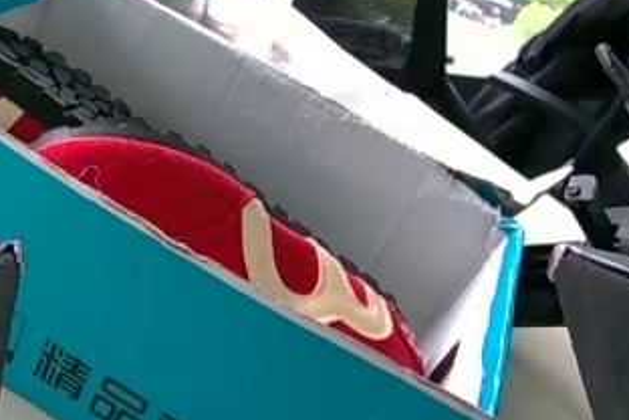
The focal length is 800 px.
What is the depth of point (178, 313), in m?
0.196
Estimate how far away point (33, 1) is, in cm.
30.4
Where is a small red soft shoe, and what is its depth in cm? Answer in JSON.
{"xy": [186, 194], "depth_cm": 24.6}
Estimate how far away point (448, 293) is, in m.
0.305
